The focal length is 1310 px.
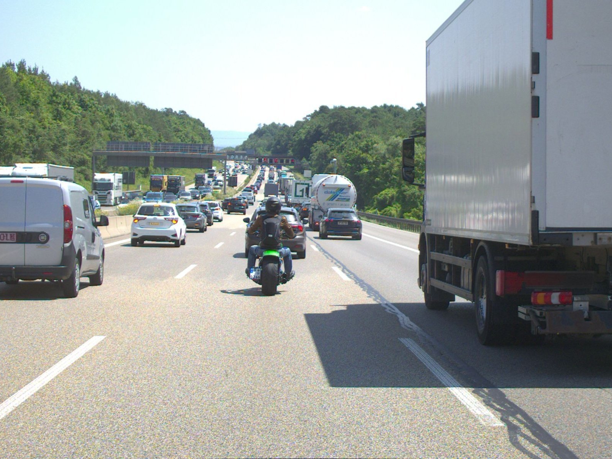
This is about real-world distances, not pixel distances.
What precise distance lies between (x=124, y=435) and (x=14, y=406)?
149 cm

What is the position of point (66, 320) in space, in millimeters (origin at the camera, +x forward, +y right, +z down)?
(16548, -3027, 1145)

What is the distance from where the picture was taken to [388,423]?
30.3 ft

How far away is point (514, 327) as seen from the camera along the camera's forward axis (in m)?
13.4

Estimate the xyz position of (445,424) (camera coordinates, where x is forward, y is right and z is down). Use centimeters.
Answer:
(917, 98, 135)

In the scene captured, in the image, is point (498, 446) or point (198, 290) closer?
point (498, 446)

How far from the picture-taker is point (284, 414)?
31.2 feet

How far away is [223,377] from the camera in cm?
1152

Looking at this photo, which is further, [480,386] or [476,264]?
[476,264]

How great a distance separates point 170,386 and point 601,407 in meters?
3.47

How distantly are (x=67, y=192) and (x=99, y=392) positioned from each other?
959cm

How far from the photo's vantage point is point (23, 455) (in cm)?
785

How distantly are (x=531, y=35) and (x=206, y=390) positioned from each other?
435cm

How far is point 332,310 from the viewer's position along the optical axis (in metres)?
18.9

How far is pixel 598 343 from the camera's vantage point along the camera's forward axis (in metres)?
11.6

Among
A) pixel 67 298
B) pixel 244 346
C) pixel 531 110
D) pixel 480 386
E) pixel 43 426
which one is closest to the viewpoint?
pixel 43 426

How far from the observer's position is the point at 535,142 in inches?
461

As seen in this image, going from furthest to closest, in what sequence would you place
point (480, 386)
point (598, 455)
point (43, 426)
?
point (480, 386) → point (43, 426) → point (598, 455)

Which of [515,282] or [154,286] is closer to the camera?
[515,282]

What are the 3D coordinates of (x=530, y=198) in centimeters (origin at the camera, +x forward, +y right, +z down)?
(1196, 205, -28)

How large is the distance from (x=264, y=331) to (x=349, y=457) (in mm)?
7608

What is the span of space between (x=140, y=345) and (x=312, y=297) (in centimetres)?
778

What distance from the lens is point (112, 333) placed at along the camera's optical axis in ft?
49.6
